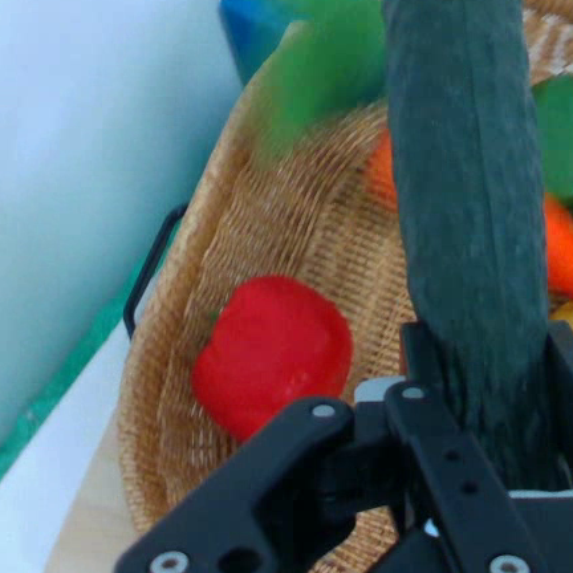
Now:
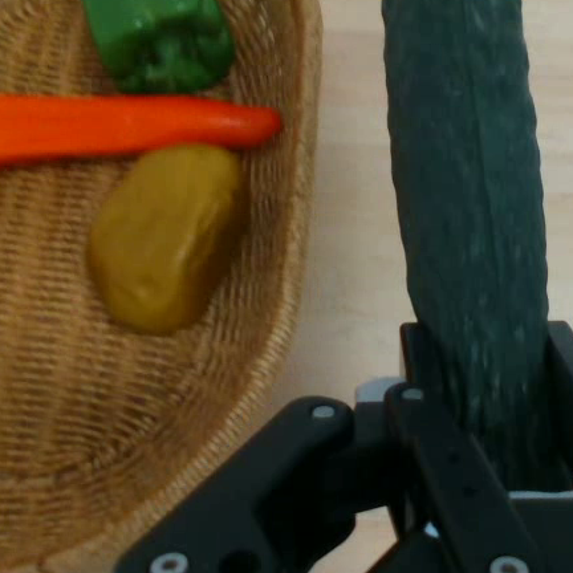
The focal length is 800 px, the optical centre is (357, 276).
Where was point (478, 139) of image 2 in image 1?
moved
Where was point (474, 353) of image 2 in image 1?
moved
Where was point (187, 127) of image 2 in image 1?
out of view
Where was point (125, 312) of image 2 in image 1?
hidden
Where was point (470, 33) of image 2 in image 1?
moved
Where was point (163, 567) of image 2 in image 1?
on the gripper
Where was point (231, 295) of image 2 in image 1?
out of view
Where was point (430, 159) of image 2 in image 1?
moved
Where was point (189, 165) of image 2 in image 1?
out of view
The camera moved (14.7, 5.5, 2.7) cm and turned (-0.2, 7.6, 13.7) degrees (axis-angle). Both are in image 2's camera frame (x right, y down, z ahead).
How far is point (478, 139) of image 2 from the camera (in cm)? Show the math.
Match in image 1: it moved, so can't triangulate
Depth by eye ≈ 17.6 cm
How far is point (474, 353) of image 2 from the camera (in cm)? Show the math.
Match in image 1: it moved, so can't triangulate
Depth by eye ≈ 17.2 cm
